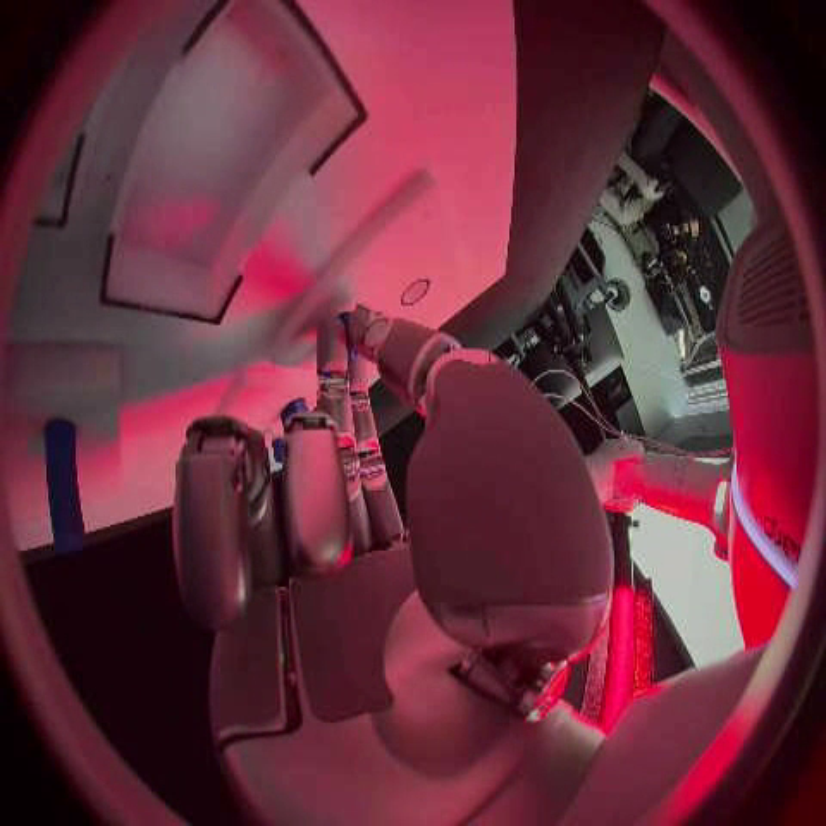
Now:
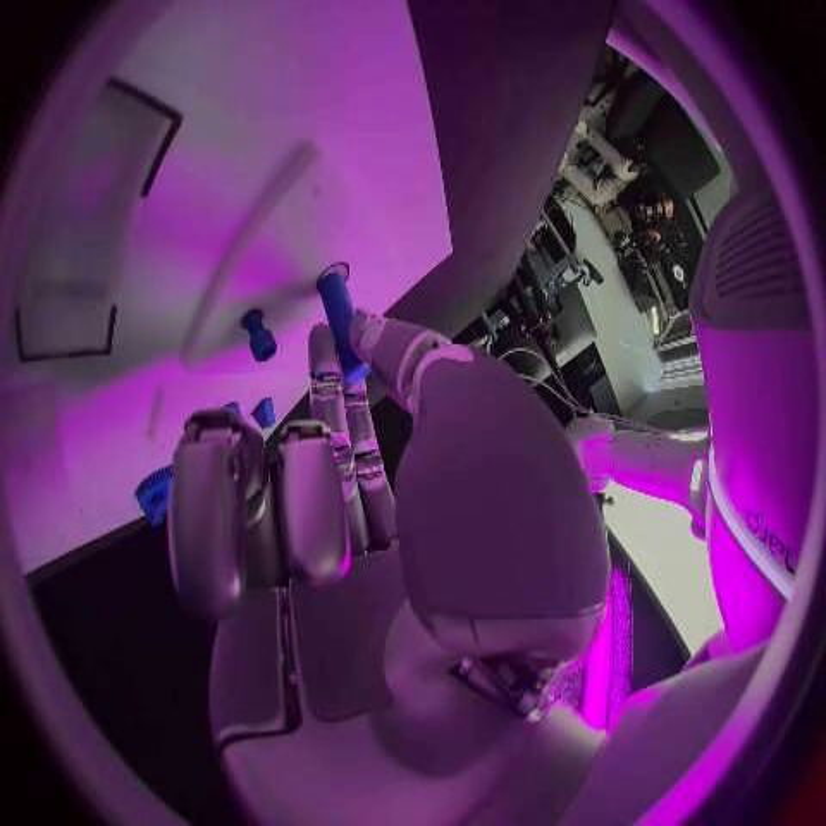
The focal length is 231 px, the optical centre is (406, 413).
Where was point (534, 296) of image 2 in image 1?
[566, 317]
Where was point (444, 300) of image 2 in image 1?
[489, 319]
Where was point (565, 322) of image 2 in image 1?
[593, 344]
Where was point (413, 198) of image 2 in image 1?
[487, 229]
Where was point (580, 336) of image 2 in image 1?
[608, 358]
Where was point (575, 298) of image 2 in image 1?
[603, 320]
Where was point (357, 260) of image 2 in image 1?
[436, 279]
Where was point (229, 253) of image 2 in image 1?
[343, 256]
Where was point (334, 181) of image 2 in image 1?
[436, 209]
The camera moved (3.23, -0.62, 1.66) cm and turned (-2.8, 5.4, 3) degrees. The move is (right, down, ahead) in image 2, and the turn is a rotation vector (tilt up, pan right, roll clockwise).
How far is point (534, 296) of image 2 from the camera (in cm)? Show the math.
Same point in image 1: (566, 317)
Lens distortion: too large to triangulate
Depth by eye ≈ 49.4 cm
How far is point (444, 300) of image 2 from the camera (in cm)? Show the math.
Same point in image 1: (489, 319)
Lens distortion: too large to triangulate
Depth by eye ≈ 31.7 cm
